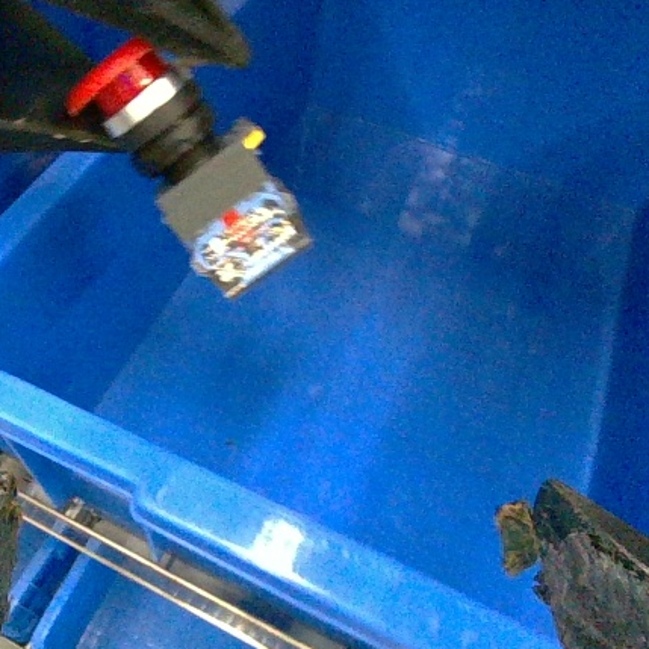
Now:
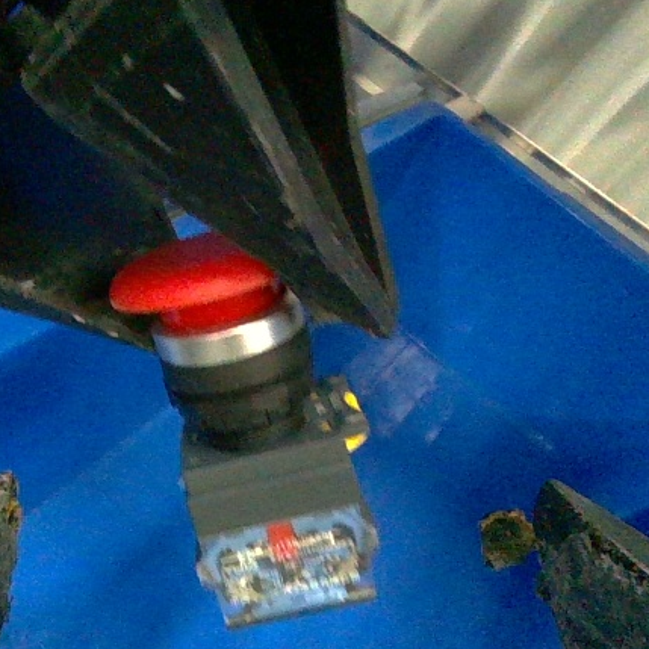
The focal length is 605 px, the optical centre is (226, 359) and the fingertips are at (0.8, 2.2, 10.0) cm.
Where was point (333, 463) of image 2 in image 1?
[242, 159]
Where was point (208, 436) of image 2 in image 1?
[163, 175]
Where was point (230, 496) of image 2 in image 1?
[189, 205]
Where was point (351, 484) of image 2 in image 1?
[258, 170]
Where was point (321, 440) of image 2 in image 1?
[228, 147]
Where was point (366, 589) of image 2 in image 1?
[304, 238]
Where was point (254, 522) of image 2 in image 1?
[212, 217]
